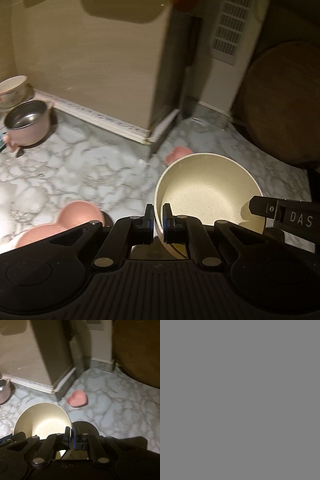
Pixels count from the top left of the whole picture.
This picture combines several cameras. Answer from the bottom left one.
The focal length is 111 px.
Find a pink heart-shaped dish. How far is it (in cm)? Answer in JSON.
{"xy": [77, 398], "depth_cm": 42.0}
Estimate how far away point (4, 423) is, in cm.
40.2
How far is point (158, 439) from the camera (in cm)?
26.8
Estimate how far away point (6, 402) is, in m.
0.48
